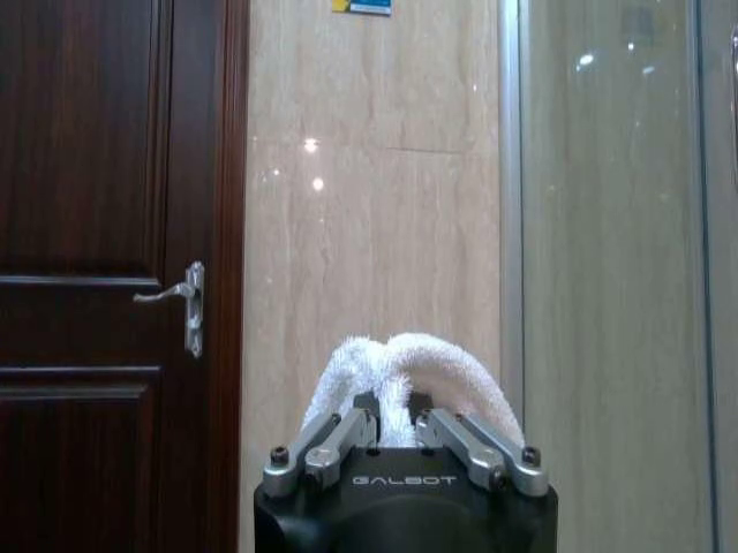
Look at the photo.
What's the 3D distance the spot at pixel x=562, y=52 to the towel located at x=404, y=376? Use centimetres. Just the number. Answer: 68.5
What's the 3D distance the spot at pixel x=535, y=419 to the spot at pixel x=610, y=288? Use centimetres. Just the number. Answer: 23.5
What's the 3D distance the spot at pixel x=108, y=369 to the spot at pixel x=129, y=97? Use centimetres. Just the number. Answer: 44.4
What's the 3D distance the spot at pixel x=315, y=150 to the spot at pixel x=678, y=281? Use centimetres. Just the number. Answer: 60.0
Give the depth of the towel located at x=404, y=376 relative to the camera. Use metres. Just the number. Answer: 0.190
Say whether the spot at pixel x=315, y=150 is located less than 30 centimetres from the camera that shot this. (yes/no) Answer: No.
